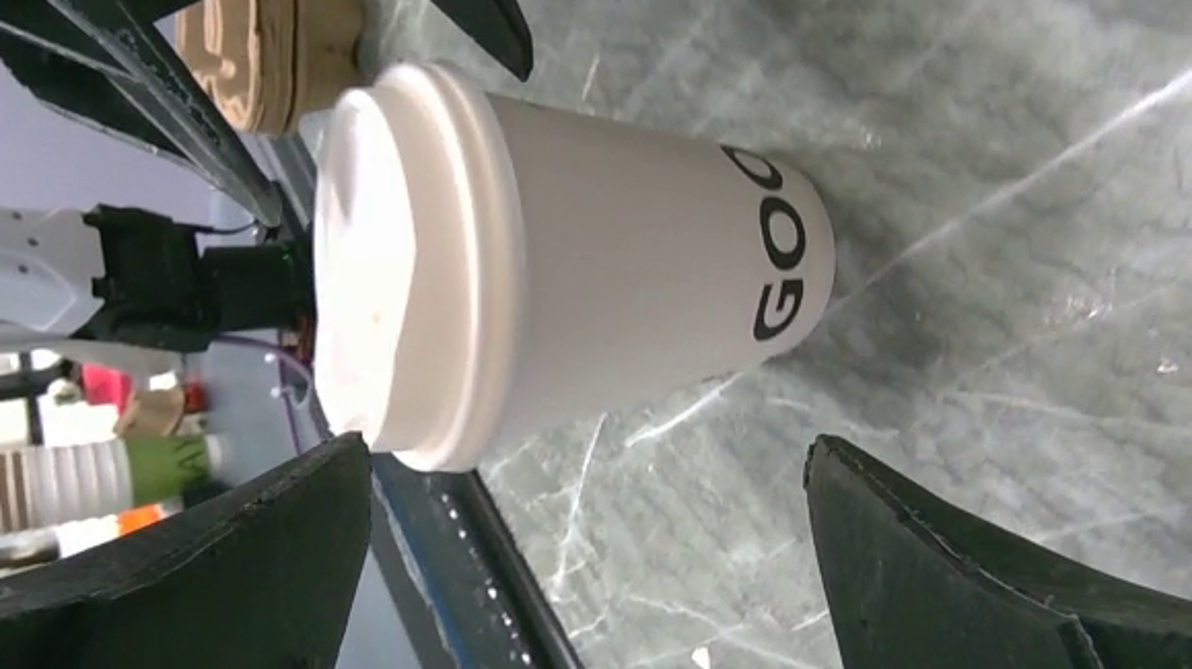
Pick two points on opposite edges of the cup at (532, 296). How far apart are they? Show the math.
Real span ~ 12.0 cm
Edges: (316, 237), (764, 360)
Span in the image = sqrt((764 - 316)**2 + (360 - 237)**2) = 465 px
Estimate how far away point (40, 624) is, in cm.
6.5
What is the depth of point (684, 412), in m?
0.281
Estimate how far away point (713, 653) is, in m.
0.280
